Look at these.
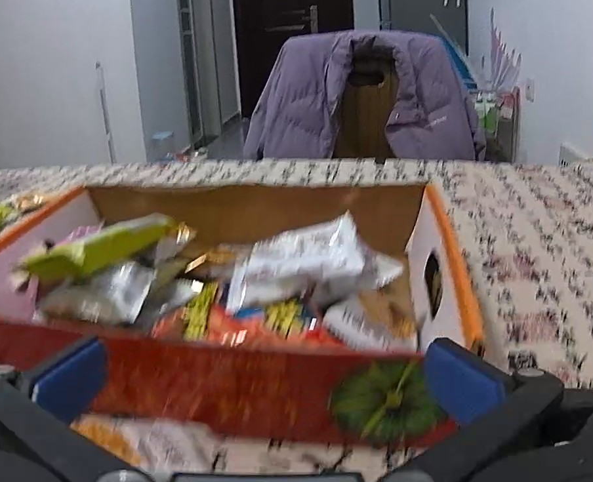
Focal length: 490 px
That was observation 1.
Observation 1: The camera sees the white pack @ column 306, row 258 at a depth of 27.5cm.
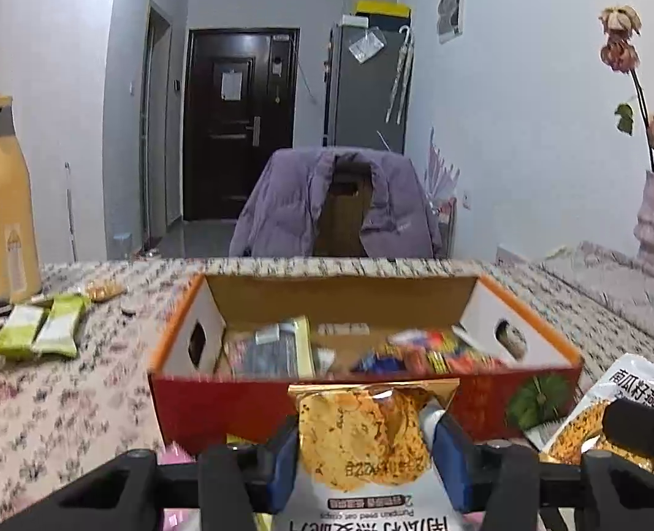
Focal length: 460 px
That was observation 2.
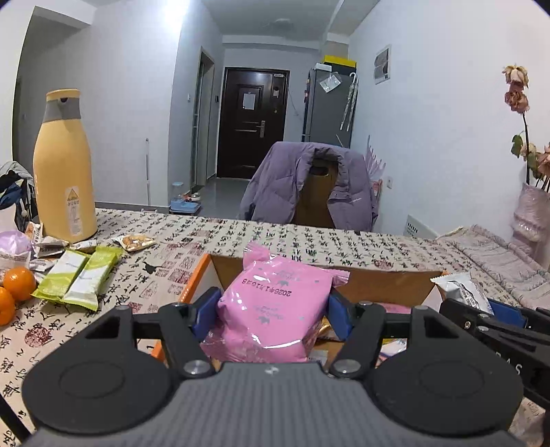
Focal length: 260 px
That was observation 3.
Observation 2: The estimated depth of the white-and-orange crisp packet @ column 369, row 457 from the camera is 12.2cm.
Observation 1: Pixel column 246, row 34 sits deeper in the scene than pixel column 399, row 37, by 331.3cm.
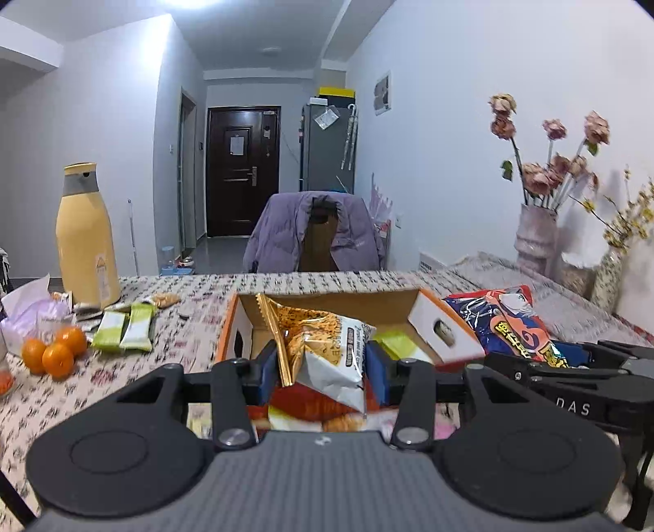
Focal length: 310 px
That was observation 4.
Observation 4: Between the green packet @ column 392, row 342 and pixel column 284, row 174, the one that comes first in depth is the green packet @ column 392, row 342.
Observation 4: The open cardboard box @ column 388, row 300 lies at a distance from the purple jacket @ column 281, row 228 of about 85.5cm.
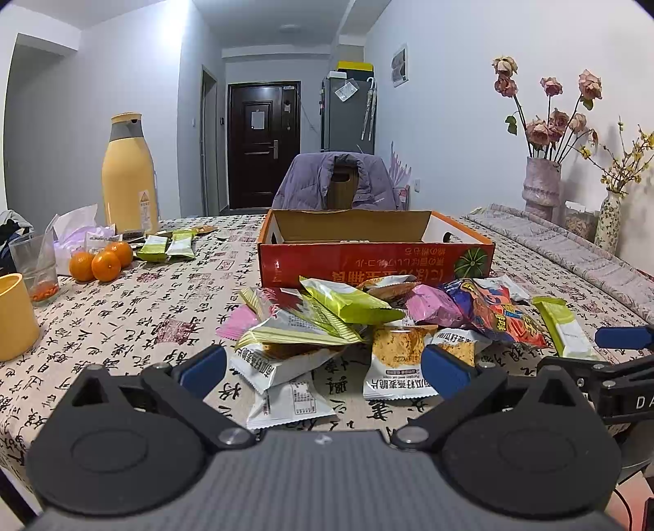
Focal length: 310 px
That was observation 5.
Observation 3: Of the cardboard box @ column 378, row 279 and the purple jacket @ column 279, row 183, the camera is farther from the purple jacket.
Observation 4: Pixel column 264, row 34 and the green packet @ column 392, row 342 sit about 370.4cm from each other.
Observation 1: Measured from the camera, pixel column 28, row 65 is 261.5cm away.
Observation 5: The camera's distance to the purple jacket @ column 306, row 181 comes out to 135.4cm.
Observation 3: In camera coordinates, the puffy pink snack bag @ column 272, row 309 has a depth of 12.6cm.
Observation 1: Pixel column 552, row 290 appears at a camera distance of 36.0cm.
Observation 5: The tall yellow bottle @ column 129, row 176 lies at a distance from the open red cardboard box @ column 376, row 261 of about 57.2cm.
